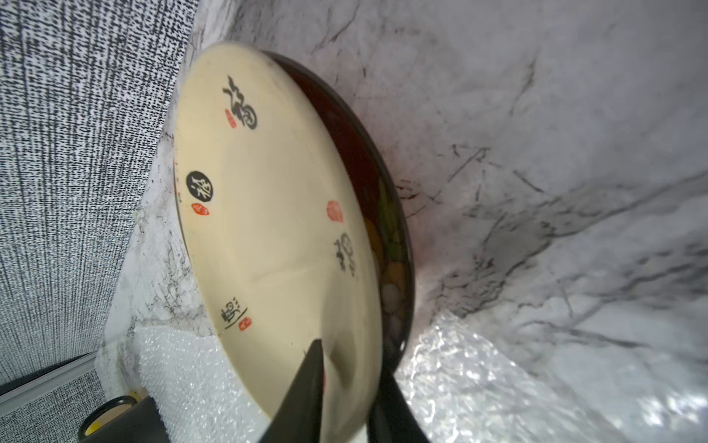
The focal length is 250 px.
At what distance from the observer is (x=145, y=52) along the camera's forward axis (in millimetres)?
194

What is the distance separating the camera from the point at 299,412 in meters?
0.06

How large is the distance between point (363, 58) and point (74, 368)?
3.434ft

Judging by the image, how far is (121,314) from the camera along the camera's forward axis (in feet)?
1.33

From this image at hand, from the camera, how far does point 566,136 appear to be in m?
0.07

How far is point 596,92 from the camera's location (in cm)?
6.8

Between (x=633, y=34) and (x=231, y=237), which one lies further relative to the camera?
(x=231, y=237)

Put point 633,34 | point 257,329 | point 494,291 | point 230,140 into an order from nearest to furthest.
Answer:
point 633,34
point 494,291
point 230,140
point 257,329

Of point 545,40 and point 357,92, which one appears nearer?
point 545,40

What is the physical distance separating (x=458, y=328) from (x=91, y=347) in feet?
3.23

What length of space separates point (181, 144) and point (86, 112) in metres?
0.15

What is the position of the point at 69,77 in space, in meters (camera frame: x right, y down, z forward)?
(-0.208, -0.096, 0.186)

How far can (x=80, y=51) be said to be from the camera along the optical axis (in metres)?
0.18

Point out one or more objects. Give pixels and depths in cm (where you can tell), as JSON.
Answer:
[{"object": "cream plate", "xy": [268, 214], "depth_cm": 12.3}, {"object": "dark red plate", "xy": [368, 161]}]

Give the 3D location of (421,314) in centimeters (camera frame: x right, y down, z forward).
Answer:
(3.3, 4.0, 10.7)

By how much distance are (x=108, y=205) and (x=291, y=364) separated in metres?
0.32

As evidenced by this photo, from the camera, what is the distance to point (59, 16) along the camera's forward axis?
158mm

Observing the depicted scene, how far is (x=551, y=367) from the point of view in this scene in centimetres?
8.4
